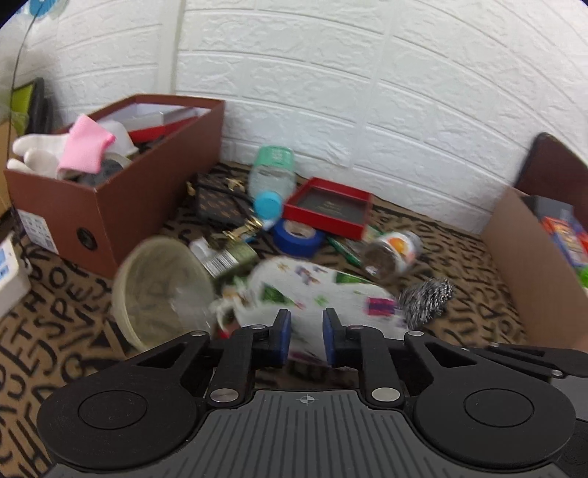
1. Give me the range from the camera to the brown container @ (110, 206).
0.175 meters.
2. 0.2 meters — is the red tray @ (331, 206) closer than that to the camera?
Nope.
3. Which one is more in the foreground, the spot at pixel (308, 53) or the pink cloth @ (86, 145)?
The pink cloth @ (86, 145).
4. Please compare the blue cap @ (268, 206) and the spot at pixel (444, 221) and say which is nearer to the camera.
The blue cap @ (268, 206).
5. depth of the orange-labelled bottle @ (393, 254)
0.269 meters.
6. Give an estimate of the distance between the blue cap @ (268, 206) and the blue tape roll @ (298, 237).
0.049 meters.
